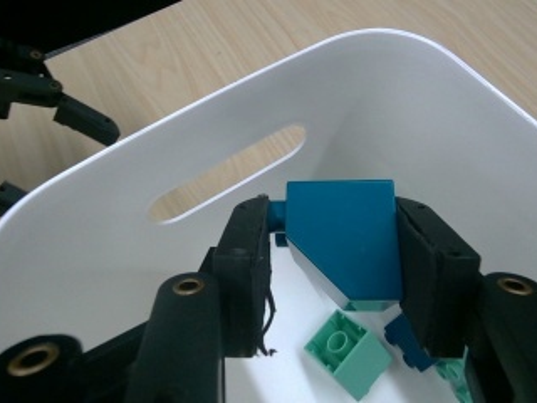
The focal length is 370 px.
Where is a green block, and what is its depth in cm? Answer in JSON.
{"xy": [344, 346], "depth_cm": 20.4}
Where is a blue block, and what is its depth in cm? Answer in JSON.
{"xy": [400, 331], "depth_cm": 21.4}
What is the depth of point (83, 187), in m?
0.13
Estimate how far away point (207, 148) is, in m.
0.15
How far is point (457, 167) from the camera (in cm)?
16.2
